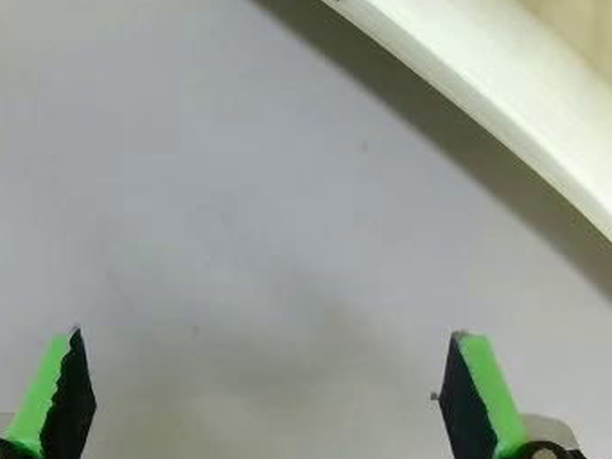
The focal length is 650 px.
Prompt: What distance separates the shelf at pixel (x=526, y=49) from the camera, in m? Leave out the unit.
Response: 0.210

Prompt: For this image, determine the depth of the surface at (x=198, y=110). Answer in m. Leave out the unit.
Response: 0.255

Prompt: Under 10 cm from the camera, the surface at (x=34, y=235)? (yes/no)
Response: no

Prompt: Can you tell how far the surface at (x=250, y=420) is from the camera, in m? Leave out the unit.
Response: 0.251

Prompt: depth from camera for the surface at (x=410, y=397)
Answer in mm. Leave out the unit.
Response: 266

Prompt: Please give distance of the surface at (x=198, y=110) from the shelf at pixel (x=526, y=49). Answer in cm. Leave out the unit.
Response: 12.8

